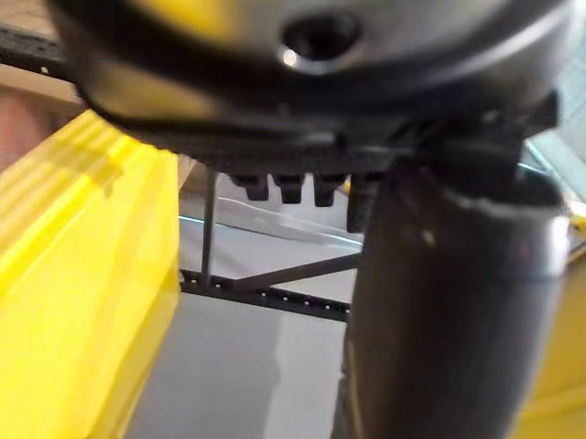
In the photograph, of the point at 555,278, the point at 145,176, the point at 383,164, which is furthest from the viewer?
the point at 145,176

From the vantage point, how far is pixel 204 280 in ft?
2.182

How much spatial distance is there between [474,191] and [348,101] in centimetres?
2.4

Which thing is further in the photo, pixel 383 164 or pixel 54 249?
pixel 54 249

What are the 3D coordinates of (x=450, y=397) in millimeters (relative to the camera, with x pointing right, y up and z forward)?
(28, -32, 46)

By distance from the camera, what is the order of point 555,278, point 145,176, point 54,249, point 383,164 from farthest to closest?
point 145,176 > point 54,249 > point 383,164 > point 555,278

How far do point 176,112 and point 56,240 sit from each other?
19.7 centimetres

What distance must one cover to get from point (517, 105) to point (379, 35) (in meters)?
0.027

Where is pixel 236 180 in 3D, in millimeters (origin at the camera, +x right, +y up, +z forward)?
(-22, 15, 111)

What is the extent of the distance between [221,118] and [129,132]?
20 mm

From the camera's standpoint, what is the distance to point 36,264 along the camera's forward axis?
17.4 cm

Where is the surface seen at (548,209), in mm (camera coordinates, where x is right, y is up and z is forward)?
(36, 1, 37)

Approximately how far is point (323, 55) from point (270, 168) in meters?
0.034

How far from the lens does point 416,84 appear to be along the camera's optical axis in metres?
0.044

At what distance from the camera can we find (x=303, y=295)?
0.709 metres

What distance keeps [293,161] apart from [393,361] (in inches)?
1.85

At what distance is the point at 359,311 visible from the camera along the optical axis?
61 millimetres

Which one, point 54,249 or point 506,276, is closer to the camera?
point 506,276

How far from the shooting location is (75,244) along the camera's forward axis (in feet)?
0.691

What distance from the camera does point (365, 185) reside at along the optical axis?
79 millimetres

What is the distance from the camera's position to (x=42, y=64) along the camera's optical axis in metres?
0.332

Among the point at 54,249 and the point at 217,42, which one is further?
the point at 54,249

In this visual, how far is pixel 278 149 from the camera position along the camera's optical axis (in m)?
0.057
